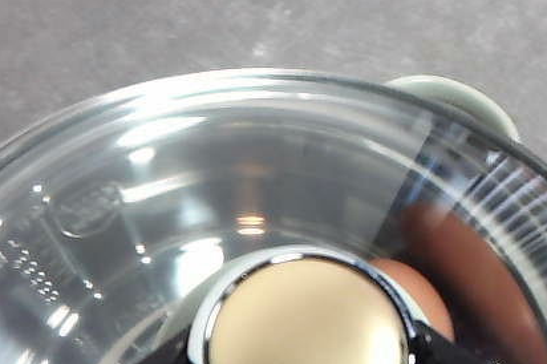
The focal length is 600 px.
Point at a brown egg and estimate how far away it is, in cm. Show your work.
Position in the image: (432, 300)
Endpoints: (387, 259), (452, 326)
Apparent size = sqrt((452 - 387)**2 + (326 - 259)**2) = 93 px
Real size ~ 3.9 cm
Depth = focal length * real size / apparent size = 600 * 3.9 / 93 = 25.2 cm
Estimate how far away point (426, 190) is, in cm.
24.0
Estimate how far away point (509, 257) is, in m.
0.22
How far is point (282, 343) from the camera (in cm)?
10.7
